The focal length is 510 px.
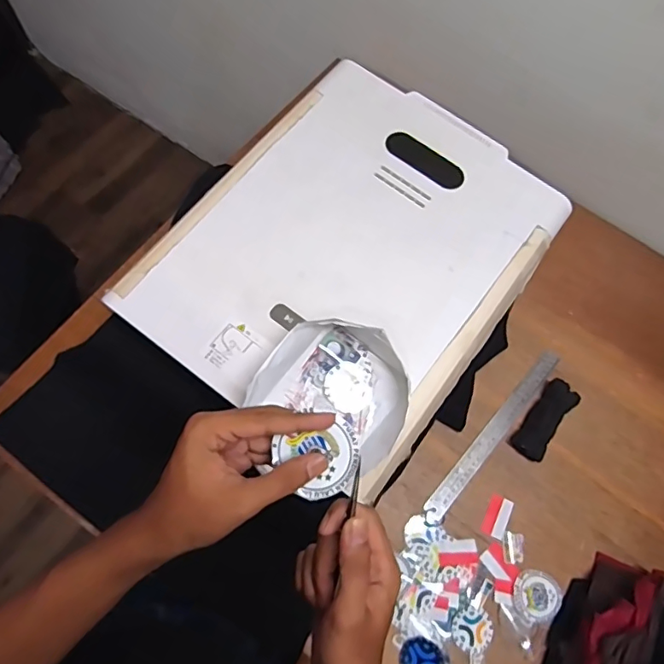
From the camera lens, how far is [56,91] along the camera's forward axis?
6.227ft

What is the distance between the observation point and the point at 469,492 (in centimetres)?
73.7

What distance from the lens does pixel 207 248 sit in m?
0.650

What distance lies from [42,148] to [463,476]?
6.134 feet

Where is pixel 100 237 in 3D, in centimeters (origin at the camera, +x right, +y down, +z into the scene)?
(-79.9, -32.5, 175.8)

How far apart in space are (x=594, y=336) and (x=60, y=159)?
1.836 meters

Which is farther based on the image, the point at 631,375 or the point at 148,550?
the point at 631,375

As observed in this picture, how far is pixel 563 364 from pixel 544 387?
59 mm

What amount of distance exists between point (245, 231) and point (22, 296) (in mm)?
767

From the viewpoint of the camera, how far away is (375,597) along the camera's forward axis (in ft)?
1.186

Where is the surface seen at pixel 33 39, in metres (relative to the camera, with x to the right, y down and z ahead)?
(-1.102, -1.080, 1.882)

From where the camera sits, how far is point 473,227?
683mm

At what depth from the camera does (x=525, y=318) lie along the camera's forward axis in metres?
0.845

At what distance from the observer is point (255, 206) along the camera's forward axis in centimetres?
66.6

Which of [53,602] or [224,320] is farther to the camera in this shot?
[224,320]

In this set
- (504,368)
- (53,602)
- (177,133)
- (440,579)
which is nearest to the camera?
(53,602)

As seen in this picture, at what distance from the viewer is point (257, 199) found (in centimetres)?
66.9

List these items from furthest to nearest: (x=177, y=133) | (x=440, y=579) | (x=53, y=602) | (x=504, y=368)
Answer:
(x=177, y=133) → (x=504, y=368) → (x=440, y=579) → (x=53, y=602)

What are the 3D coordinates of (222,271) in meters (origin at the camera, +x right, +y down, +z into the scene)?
(-0.138, -0.076, 0.641)

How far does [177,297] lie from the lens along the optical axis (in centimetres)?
62.7

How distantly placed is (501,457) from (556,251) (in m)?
0.378

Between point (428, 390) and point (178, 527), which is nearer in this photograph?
point (178, 527)

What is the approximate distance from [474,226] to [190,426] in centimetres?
48.4
